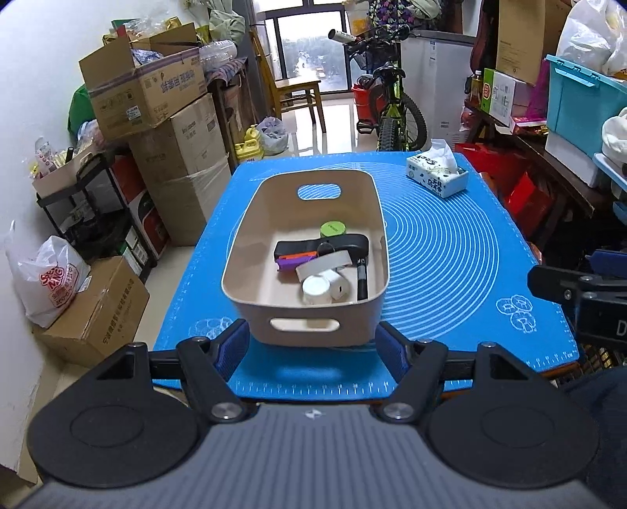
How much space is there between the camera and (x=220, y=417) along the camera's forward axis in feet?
0.181

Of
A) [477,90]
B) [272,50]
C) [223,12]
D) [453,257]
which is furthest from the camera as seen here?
[272,50]

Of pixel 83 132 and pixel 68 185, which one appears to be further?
pixel 83 132

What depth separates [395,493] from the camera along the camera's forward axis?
0.035 meters

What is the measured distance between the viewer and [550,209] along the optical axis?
0.815 meters

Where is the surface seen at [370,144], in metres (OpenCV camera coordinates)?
(0.408, -0.821, 2.016)

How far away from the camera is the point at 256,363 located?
1.271 feet

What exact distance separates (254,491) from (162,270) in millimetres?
1395

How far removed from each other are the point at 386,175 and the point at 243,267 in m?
0.466

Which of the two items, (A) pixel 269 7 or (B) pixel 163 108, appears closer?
(B) pixel 163 108

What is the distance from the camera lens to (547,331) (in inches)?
13.70

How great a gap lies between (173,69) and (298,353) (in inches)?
43.19

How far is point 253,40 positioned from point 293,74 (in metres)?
1.338

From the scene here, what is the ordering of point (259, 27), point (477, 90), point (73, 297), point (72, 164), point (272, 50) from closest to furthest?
1. point (72, 164)
2. point (73, 297)
3. point (477, 90)
4. point (259, 27)
5. point (272, 50)

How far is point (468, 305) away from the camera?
0.413 m

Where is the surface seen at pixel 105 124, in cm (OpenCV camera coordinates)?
(-78.3, -49.2, 80.2)

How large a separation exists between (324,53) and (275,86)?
1383 millimetres

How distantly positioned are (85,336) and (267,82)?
6.536 ft

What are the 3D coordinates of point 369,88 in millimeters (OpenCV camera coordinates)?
(428, -1333, 2018)

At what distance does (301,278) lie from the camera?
41.7 centimetres

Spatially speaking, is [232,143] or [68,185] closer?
[68,185]

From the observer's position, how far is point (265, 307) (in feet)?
1.047

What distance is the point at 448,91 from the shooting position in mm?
1332
